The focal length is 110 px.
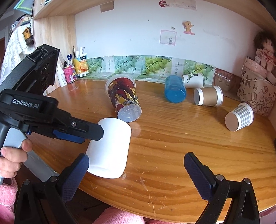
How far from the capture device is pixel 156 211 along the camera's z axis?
11.3 centimetres

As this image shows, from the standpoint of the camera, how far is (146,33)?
1.458ft

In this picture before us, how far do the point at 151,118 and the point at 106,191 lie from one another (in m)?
0.193

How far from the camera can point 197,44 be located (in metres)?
0.394

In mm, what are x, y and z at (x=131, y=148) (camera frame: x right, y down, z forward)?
(-13, 70, 208)

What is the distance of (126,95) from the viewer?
25.0 cm

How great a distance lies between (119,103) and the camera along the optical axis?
0.797 ft

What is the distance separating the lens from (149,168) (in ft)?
0.570

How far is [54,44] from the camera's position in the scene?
411mm

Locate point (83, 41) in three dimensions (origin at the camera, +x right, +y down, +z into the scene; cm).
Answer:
(-33.3, -44.6, 54.3)

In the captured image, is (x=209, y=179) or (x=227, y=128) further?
(x=227, y=128)

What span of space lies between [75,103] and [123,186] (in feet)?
1.051

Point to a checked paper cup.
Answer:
(239, 116)

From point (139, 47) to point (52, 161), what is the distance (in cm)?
56.0

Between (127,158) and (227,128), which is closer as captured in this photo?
(127,158)

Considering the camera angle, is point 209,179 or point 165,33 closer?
point 209,179

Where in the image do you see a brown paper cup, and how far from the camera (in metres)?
(208,96), 0.292 metres

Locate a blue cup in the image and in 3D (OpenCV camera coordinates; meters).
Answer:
(175, 92), at (0.106, -0.058, 0.311)

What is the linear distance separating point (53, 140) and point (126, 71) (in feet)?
1.612

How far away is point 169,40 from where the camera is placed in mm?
432

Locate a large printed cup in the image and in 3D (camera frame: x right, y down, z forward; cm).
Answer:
(124, 99), at (-2.9, -2.7, 24.3)
